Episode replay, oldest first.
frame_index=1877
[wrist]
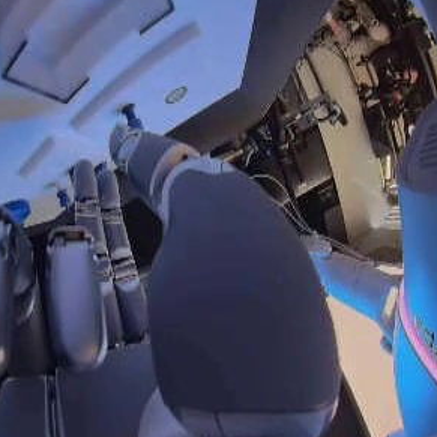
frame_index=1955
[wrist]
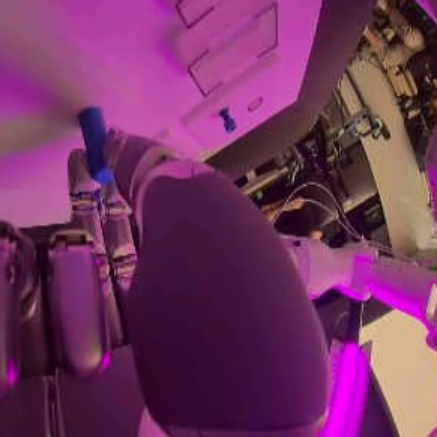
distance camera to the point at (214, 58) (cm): 12.2
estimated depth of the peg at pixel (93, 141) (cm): 10.3
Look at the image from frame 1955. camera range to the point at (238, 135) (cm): 33.1
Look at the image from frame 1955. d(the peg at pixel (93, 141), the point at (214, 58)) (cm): 9.0
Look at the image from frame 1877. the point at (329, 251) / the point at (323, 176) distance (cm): 126.5
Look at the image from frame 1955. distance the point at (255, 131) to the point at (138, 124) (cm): 24.5
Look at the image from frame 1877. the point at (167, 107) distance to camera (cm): 19.7
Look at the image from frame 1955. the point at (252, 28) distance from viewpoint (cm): 11.3
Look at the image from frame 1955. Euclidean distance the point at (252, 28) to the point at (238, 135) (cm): 21.8
